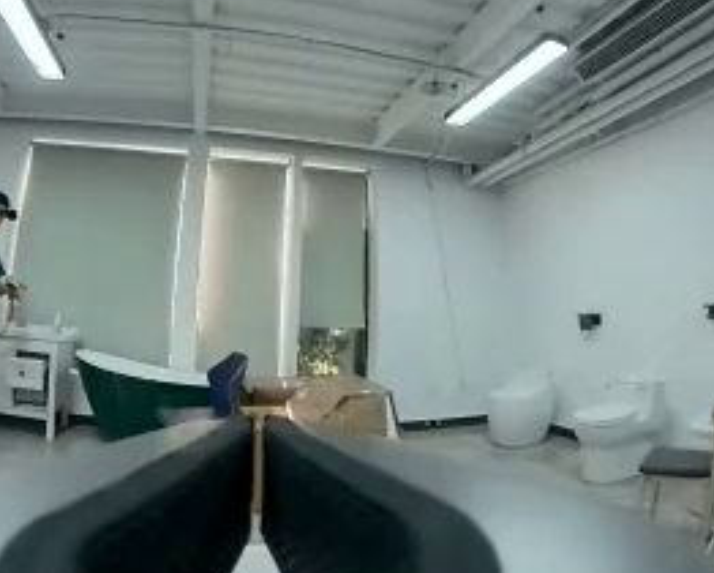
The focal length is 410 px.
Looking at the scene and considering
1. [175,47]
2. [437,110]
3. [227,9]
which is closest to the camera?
[227,9]

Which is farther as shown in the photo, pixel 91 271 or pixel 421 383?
pixel 421 383

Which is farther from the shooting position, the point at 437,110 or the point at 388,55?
the point at 437,110

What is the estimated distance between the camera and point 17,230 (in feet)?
10.159

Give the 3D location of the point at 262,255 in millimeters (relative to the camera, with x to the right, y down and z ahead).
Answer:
(-910, -296, 3970)

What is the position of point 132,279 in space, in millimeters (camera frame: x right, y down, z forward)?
(-2074, -18, 3489)

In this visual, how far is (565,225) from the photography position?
3.994 meters

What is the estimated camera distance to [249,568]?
2.644 ft

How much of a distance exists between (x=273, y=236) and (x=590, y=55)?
3.082 metres

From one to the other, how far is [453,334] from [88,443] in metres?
3.619

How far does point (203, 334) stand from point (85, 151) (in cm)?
218.0

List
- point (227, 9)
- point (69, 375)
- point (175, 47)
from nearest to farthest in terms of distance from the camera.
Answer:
1. point (227, 9)
2. point (175, 47)
3. point (69, 375)

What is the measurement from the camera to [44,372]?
2.541 metres

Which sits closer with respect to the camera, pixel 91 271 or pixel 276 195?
pixel 91 271

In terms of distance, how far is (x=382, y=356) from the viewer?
430.3cm

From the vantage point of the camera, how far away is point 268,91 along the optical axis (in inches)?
129.40

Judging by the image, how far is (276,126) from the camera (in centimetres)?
367.2

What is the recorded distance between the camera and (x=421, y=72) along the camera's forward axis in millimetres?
3066

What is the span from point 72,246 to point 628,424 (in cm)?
474.4

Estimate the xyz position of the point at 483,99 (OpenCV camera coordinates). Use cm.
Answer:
(98.3, -134.6, 290.0)

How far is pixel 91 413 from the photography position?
10.155 ft

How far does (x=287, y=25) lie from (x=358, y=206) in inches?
86.44

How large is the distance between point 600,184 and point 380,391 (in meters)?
2.771
